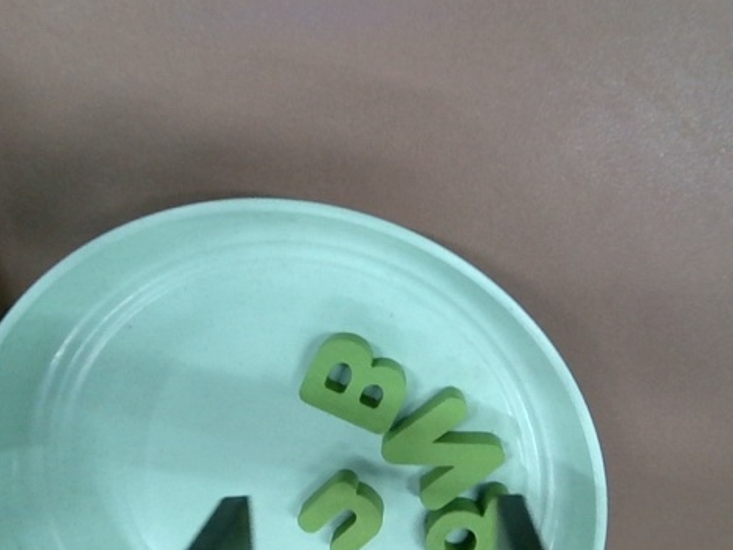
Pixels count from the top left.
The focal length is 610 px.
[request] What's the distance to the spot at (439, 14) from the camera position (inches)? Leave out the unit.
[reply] 7.1
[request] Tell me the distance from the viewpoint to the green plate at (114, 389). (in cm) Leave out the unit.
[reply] 20.2
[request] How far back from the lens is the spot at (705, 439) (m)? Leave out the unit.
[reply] 0.197
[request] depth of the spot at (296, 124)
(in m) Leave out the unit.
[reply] 0.191
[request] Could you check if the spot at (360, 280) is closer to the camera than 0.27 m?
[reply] Yes
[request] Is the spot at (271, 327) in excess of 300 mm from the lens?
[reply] No
